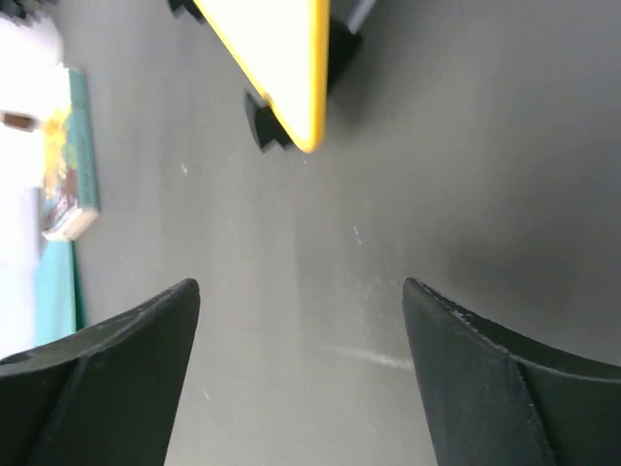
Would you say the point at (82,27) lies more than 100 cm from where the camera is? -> no
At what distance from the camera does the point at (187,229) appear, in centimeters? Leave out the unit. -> 30.3
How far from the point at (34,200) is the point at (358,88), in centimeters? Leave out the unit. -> 80.4
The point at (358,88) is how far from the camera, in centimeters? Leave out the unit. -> 18.6
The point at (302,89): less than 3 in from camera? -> no
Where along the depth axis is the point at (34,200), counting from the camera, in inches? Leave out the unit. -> 29.5
